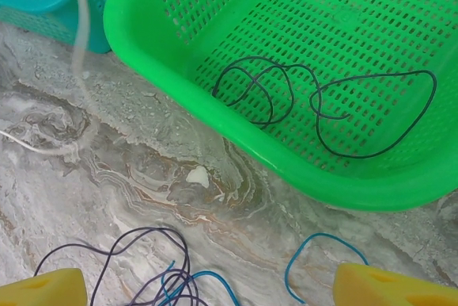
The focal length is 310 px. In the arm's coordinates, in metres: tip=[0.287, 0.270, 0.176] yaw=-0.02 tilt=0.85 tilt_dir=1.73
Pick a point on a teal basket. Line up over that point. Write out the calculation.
Teal basket: at (40, 12)
Where the gripper would land: (250, 287)
Gap right in the picture ≈ -0.136 m
Gap up in the picture ≈ 0.195 m
Picture right, in the arm's axes = (cos(yaw), sin(yaw)) = (cos(-0.02), sin(-0.02)) = (1.000, -0.020)
Picture up, in the arm's axes = (-sin(yaw), cos(yaw)) = (0.020, 1.000)
Move = gap right × picture right + gap up × picture up = -0.136 × (1.000, -0.020) + 0.195 × (0.020, 1.000) = (-0.132, 0.198) m
New position = tip + move = (0.287, 0.270) + (-0.132, 0.198) = (0.155, 0.468) m
Distance to move = √((-0.132)² + 0.198²) = 0.238 m
Lined up before the move (within 0.02 m)? 0.238 ≥ 0.02, so no
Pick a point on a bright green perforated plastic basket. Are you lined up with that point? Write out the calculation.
Bright green perforated plastic basket: at (177, 26)
Where the gripper would land: (250, 287)
Gap right in the picture ≈ -0.047 m
Gap up in the picture ≈ 0.224 m
Picture right, in the arm's axes = (cos(yaw), sin(yaw)) = (cos(-0.02), sin(-0.02)) = (1.000, -0.020)
Picture up, in the arm's axes = (-sin(yaw), cos(yaw)) = (0.020, 1.000)
Move = gap right × picture right + gap up × picture up = -0.047 × (1.000, -0.020) + 0.224 × (0.020, 1.000) = (-0.043, 0.225) m
New position = tip + move = (0.287, 0.270) + (-0.043, 0.225) = (0.244, 0.495) m
Distance to move = √((-0.043)² + 0.225²) = 0.229 m
Lined up (within 0.02 m)? 0.229 ≥ 0.02, so no
